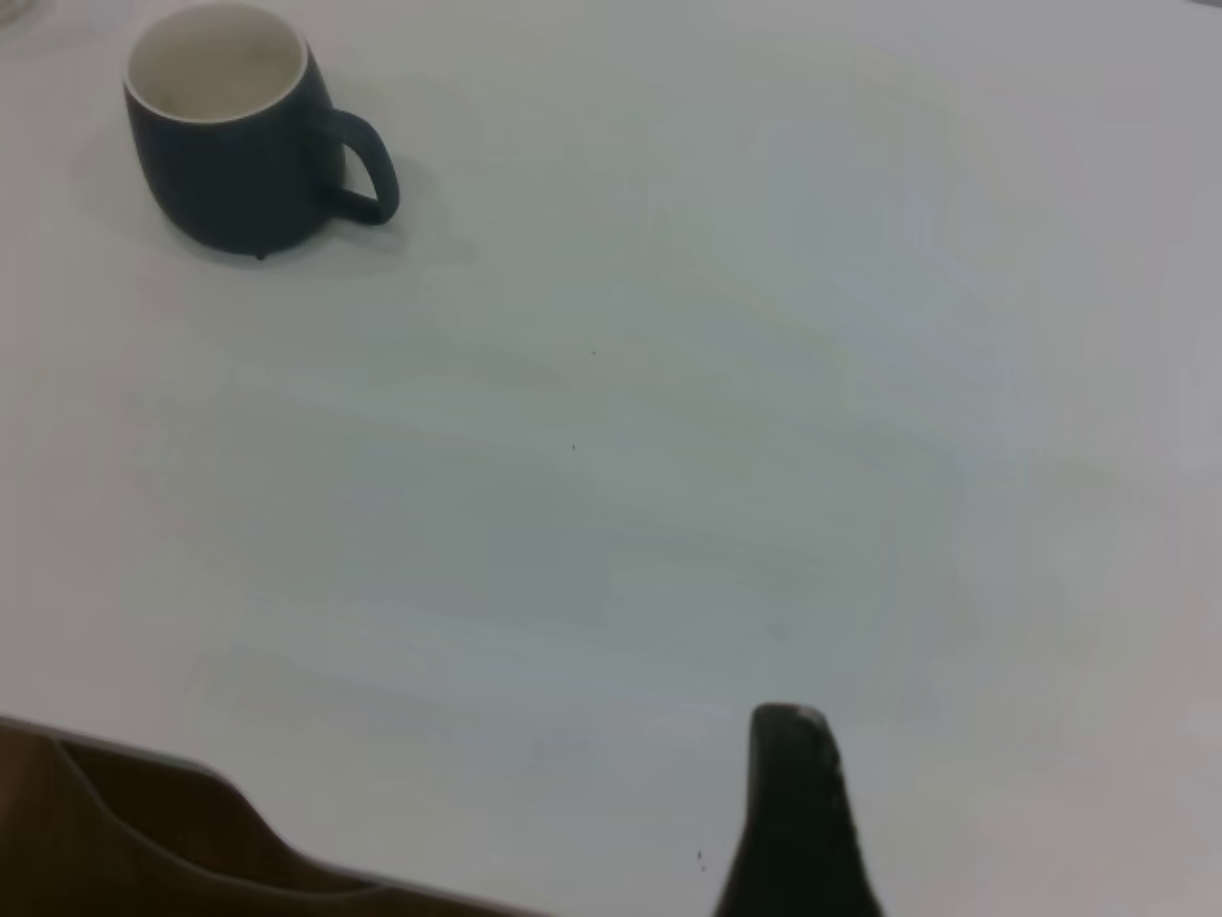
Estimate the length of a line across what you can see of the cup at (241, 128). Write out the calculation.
Real size ≈ 9.0 cm
Edge pixels: (140, 158), (331, 102)
Size in pixels = √((331 - 140)² + (158 - 102)²) = 199 px
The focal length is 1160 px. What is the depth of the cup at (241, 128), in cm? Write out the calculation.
Distance = focal length × real size / size in pixels = 1160 × 9.0 / 199 = 52.5 cm
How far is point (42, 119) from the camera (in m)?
0.62
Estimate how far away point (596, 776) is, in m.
0.46
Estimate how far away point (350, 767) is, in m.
0.46
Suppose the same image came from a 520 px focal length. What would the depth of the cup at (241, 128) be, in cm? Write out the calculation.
Distance = focal length × real size / size in pixels = 520 × 9.0 / 199 = 23.5 cm
